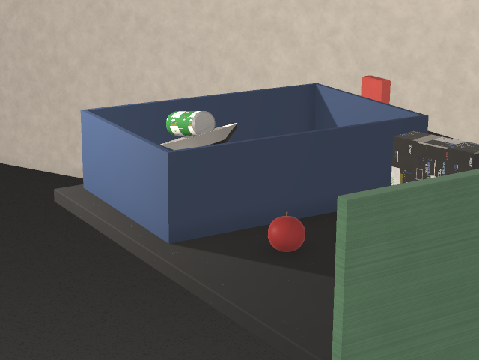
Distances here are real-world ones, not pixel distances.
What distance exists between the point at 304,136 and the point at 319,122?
1.585ft

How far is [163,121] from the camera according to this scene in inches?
88.70

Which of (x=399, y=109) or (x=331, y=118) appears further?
(x=331, y=118)

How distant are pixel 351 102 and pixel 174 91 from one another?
113.94 inches

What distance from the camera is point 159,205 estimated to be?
1888 millimetres

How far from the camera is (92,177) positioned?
2.151 metres

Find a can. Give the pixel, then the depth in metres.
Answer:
[190, 123], 2.096 metres

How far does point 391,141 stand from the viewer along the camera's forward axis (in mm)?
2088

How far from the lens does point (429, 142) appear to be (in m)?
1.775

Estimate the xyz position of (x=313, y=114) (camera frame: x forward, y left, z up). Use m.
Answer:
(2.458, -0.177, 0.156)

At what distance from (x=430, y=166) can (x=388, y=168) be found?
333mm

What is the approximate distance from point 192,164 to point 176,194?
0.202ft

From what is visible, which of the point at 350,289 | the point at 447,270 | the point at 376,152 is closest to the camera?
the point at 350,289

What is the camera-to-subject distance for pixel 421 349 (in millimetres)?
1447

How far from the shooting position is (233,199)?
6.314 feet

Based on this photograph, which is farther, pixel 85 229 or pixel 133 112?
pixel 85 229

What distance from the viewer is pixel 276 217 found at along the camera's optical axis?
1.986 metres

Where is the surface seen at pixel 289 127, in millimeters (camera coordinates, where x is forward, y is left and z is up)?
(2430, -117, 124)
